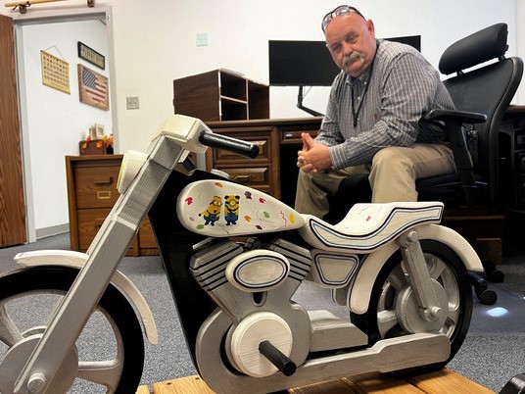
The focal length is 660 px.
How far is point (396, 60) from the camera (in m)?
2.677
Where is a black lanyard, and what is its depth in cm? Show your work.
Position in the image: (363, 93)
Endpoints: (354, 127), (378, 42)
Size in the image = sqrt((378 - 354)^2 + (127 - 42)^2) = 88 px
Real size ≈ 38.0 cm
Distance from the camera = focal length * real size / size in the image = 660 * 38.0 / 88 = 285.0 cm
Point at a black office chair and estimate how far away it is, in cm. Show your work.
Position in the image: (463, 131)
Endpoints: (432, 200), (506, 27)
Size in the image = sqrt((506 - 432)^2 + (200 - 27)^2) = 188 px
Real size ≈ 79.6 cm
Distance from the camera = focal length * real size / size in the image = 660 * 79.6 / 188 = 279.4 cm
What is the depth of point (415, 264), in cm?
207.3
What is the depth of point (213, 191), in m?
1.850
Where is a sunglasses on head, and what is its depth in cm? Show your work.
Position in the image: (338, 14)
Endpoints: (321, 23), (356, 8)
Size in the image = sqrt((356 - 321)^2 + (23 - 8)^2) = 38 px
Real size ≈ 15.6 cm
Distance from the camera = focal length * real size / size in the image = 660 * 15.6 / 38 = 270.9 cm
